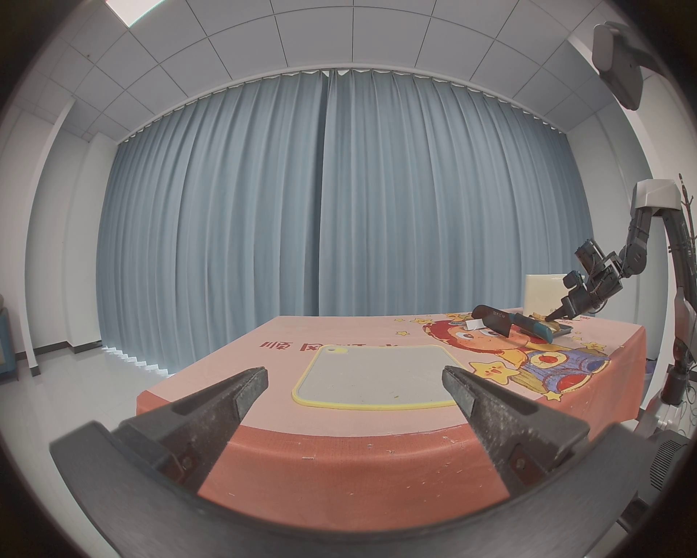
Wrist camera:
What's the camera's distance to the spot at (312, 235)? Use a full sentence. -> Measured from the camera, the spot at (312, 235) is 120.5 cm away.
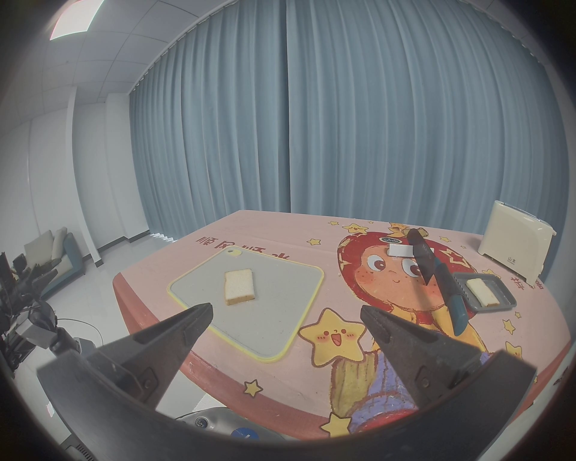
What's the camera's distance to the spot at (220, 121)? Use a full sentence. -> Measured from the camera, the spot at (220, 121) is 112.0 cm away.
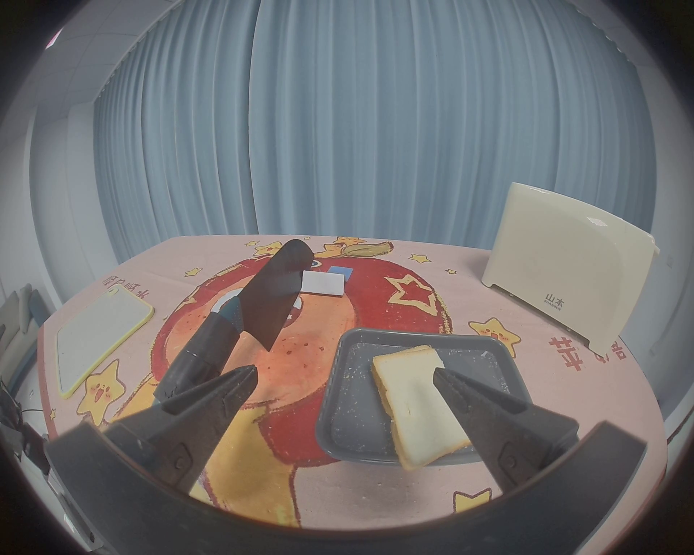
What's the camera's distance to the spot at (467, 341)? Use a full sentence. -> Measured from the camera, the spot at (467, 341) is 15.1 cm away.
